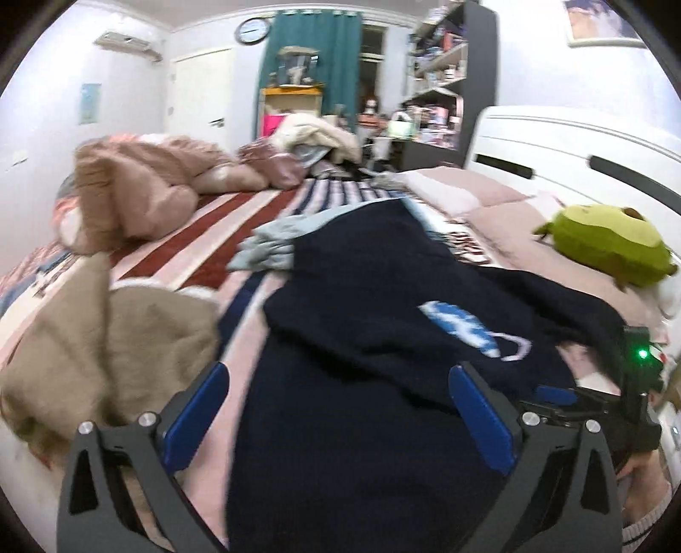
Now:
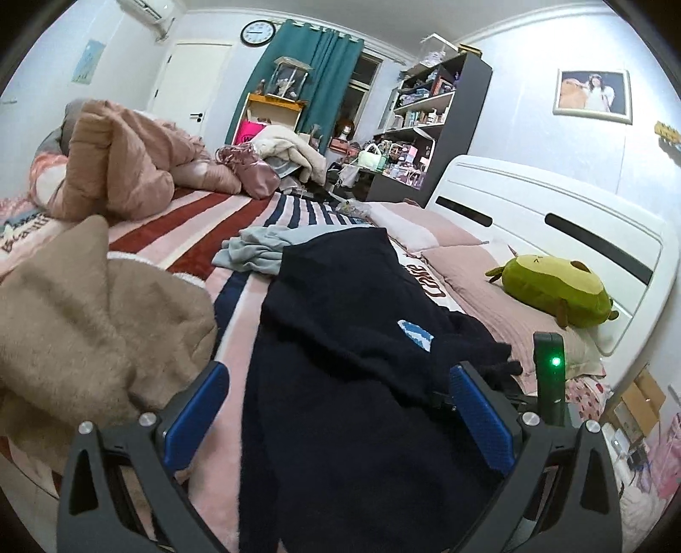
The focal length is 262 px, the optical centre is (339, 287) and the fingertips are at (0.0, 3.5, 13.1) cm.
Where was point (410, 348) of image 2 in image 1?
[434, 336]
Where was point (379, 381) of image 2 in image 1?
[385, 381]
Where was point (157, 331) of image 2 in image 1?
[154, 351]
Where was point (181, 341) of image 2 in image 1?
[175, 359]
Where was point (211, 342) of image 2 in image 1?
[210, 353]
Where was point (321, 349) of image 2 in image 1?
[322, 350]
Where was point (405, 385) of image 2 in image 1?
[418, 383]
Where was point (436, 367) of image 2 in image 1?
[462, 358]
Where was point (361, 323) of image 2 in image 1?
[376, 312]
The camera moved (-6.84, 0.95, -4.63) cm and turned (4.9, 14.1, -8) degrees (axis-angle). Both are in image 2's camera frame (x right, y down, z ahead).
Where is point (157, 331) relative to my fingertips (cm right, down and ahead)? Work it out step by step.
In image 1: (154, 351)
Lens distortion: too large to triangulate
Estimated depth: about 19.5 cm
Right of the camera: about -16.7 cm
Down from the camera: about 4.0 cm
From the fingertips = (right, down, depth) - fingertips = (-16.7, 4.0, 19.5) - (0.0, 3.5, 13.1) = (-16.7, 0.5, 6.4) cm
If I closed now, would that point be between the fingertips? no
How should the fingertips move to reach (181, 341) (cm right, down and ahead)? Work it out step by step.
In image 1: (175, 359)
Lens distortion: too large to triangulate
Estimated depth: about 20.2 cm
Right of the camera: about -14.3 cm
Down from the camera: about 4.9 cm
From the fingertips = (right, down, depth) - fingertips = (-14.3, 4.9, 20.2) - (0.0, 3.5, 13.1) = (-14.3, 1.4, 7.1) cm
If I closed now, would that point be between the fingertips? no
